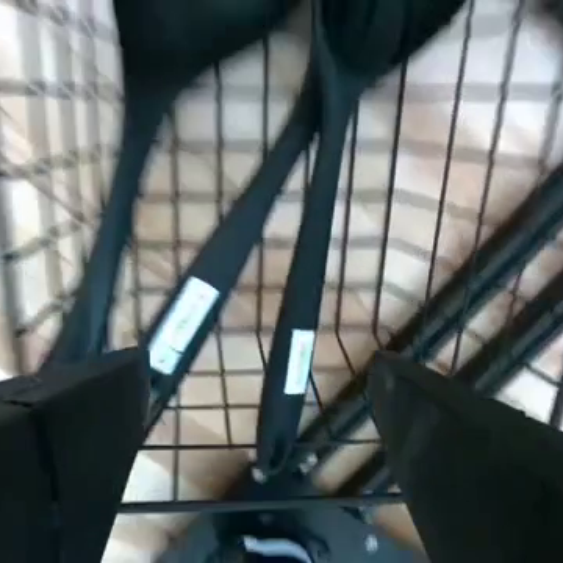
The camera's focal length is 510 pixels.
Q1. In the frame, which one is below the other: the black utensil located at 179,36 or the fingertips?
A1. the fingertips

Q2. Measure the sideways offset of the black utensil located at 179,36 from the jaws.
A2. 27 millimeters to the left

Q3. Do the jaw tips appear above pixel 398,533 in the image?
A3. yes

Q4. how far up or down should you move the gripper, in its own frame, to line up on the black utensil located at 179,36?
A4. 81 millimeters up

